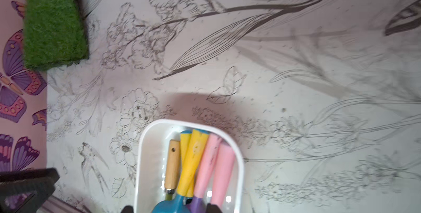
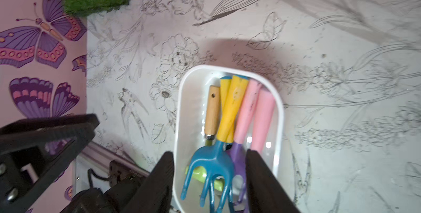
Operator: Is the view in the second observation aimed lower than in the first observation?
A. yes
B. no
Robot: A. yes
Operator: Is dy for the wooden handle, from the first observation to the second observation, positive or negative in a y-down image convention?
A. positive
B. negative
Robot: B. negative
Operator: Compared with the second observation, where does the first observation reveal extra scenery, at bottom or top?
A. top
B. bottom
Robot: A. top
